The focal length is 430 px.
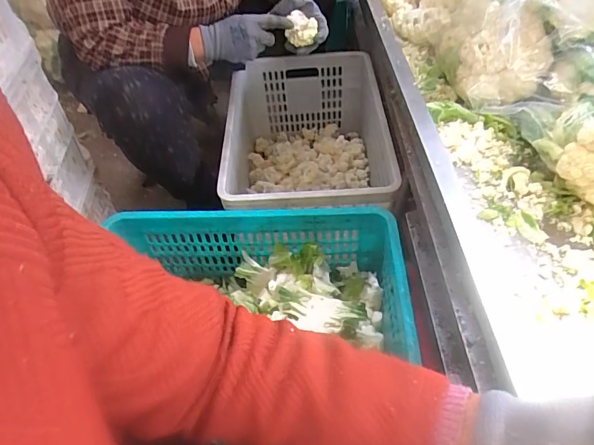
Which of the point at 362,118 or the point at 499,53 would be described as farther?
the point at 362,118

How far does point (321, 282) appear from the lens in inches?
31.19

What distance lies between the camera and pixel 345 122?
123.2 centimetres

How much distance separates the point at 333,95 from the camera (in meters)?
1.191

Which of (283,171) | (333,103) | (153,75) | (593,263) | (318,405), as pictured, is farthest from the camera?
(333,103)

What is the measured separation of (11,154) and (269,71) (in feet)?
3.410

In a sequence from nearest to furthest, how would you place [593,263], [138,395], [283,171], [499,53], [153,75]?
[138,395] → [593,263] → [499,53] → [153,75] → [283,171]

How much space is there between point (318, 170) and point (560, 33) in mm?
547

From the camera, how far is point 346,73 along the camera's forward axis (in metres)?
1.138

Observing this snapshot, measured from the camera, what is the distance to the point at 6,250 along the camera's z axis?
0.140 meters

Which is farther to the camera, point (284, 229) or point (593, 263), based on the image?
point (284, 229)

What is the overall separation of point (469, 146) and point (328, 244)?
299mm

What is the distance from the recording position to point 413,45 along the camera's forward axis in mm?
812

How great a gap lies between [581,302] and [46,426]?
0.553 meters

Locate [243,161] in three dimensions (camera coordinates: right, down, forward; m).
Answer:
(-0.141, -0.159, 1.129)

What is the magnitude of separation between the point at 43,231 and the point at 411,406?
0.218 m

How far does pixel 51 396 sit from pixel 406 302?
0.562 meters

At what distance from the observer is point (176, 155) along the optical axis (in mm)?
822

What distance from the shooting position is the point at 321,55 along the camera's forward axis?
3.601 feet

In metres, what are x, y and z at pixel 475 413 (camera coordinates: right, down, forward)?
(0.103, 0.110, 0.248)

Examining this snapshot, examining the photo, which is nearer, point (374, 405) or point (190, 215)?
point (374, 405)

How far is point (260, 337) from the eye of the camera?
31.2 cm

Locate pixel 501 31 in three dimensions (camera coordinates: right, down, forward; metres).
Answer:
(0.306, -0.287, 0.646)
